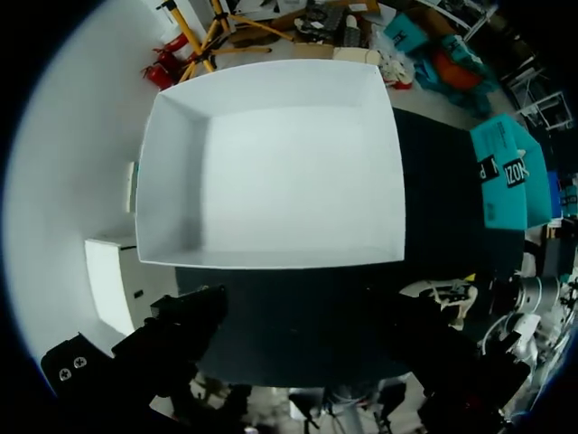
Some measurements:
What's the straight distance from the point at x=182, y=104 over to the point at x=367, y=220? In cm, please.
roughly 42.9 cm
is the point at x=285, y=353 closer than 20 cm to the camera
no
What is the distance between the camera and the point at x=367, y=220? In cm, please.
roughly 34.4 cm
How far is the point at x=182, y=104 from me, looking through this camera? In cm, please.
roughly 26.9 cm
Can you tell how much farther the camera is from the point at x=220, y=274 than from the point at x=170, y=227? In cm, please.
roughly 5.3 cm
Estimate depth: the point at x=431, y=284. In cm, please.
roughly 32.3 cm
